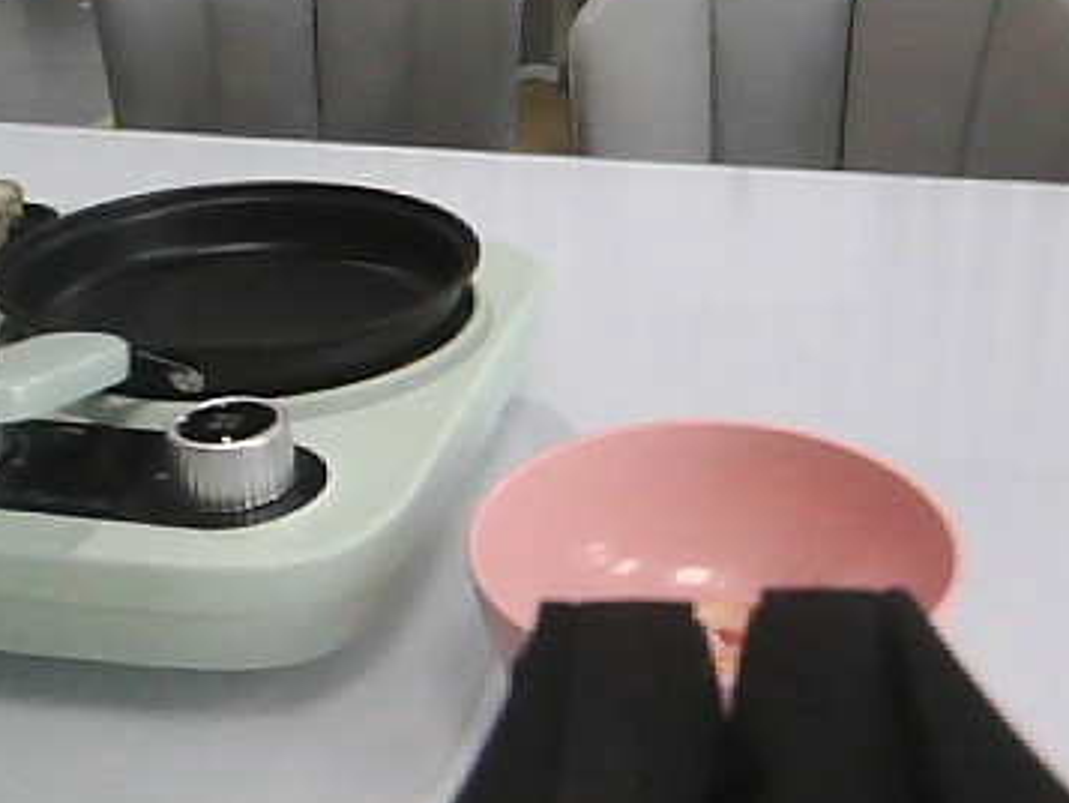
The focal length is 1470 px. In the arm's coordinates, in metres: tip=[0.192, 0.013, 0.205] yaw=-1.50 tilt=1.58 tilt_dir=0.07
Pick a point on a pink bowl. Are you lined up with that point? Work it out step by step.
Pink bowl: at (720, 513)
Spot straight below the gripper: (731, 709)
Error right in the image ≈ 0.001 m
Error up in the image ≈ 0.295 m
Image right, in the arm's axes = (cos(yaw), sin(yaw)) = (cos(-1.50), sin(-1.50)) = (0.071, -0.997)
Image up, in the arm's axes = (-sin(yaw), cos(yaw)) = (0.997, 0.071)
Move = error right · image right + error up · image up = 0.001 · (0.071, -0.997) + 0.295 · (0.997, 0.071) = (0.294, 0.020) m
New position = tip + move = (0.192, 0.013) + (0.294, 0.020) = (0.486, 0.033) m
Distance to move = √(0.294² + 0.020²) = 0.295 m
Lined up (within 0.02 m)? 0.295 ≥ 0.02, so no
